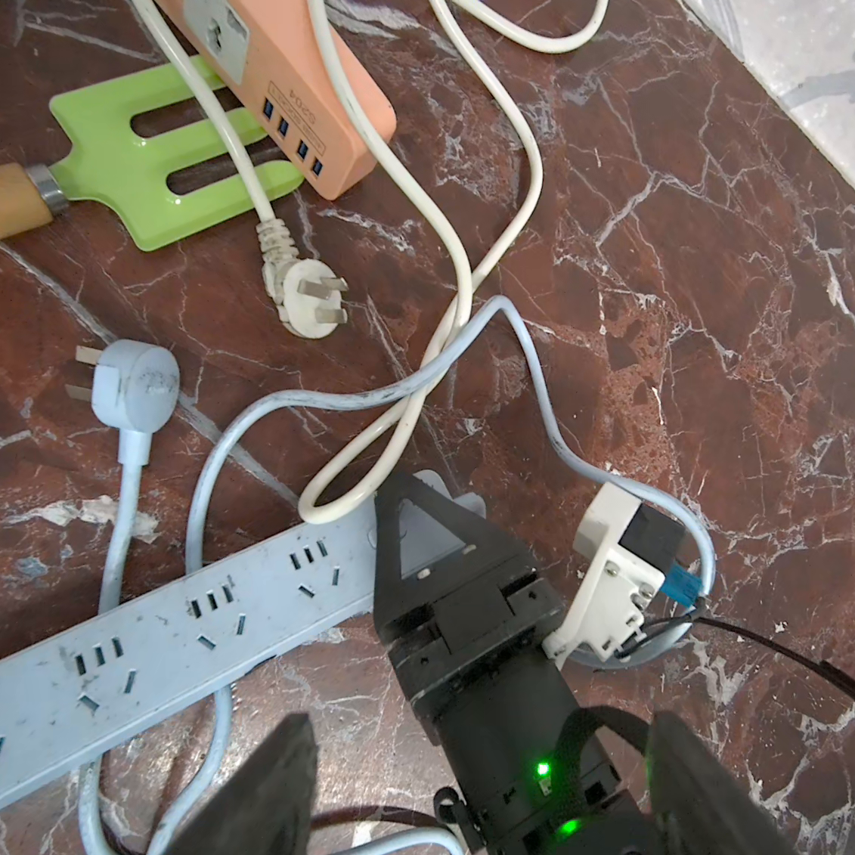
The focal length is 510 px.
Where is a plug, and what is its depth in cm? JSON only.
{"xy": [133, 391], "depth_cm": 20.8}
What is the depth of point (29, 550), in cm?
21.9
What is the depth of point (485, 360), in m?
0.316
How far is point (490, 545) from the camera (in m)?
0.215
